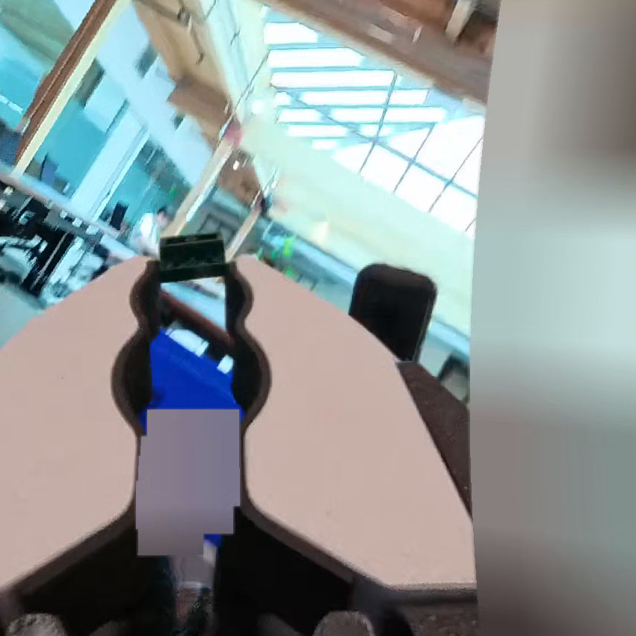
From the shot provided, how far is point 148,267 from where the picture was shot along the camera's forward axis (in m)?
0.117

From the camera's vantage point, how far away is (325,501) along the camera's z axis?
0.246 ft

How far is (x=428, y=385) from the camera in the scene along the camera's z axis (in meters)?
0.096

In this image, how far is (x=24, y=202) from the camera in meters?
3.077
